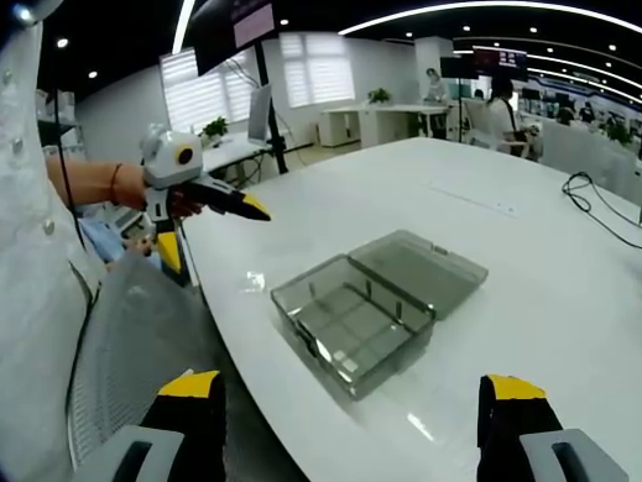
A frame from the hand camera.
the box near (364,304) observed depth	32.8 cm
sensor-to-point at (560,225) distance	38.9 cm
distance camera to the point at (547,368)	17.7 cm
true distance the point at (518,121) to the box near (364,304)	212.1 cm
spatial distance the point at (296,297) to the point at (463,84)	391.8 cm
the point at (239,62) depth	405.7 cm
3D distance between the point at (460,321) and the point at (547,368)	12.7 cm
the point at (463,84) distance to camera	280.2 cm
